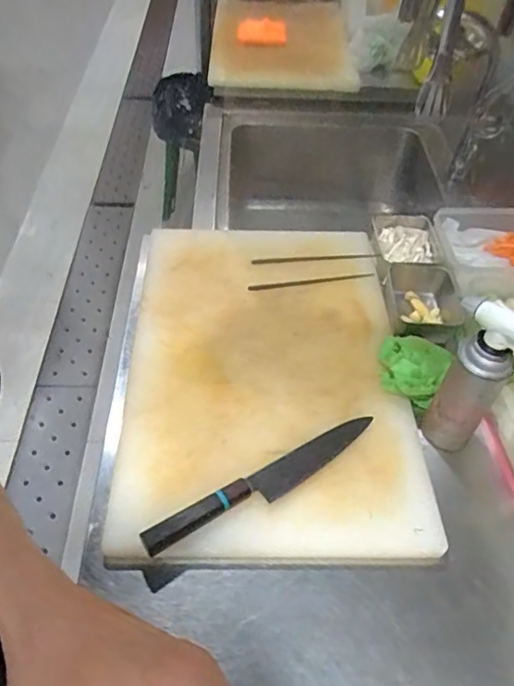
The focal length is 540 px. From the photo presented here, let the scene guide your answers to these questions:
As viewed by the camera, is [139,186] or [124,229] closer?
[124,229]

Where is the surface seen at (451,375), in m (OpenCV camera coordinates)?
(0.235, 0.040, 0.659)

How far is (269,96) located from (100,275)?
3.091ft

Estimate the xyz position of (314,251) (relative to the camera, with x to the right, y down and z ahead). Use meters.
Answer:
(0.100, -0.158, 0.946)

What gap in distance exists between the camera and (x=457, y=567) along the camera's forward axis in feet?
2.079

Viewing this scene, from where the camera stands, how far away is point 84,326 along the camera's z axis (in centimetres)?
188.5

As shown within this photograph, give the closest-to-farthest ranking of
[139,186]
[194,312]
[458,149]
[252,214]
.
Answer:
1. [194,312]
2. [458,149]
3. [252,214]
4. [139,186]

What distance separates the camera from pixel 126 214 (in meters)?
2.321

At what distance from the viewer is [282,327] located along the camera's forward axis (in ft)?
2.776

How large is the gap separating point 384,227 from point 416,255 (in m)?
0.088

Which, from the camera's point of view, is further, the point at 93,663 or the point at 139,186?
the point at 139,186

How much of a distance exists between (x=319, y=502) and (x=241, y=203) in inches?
41.30

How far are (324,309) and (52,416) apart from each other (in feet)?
3.706

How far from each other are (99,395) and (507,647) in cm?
133.4

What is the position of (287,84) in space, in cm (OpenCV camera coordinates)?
(7.9, -68.2, 144.6)

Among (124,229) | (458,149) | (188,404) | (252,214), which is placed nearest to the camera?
(188,404)

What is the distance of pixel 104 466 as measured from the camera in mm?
696

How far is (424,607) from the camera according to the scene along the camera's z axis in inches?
23.72

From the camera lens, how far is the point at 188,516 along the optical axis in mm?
616

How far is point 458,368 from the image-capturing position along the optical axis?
647 mm

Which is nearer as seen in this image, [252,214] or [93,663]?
[93,663]

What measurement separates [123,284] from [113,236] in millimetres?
321

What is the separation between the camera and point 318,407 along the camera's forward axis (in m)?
0.745
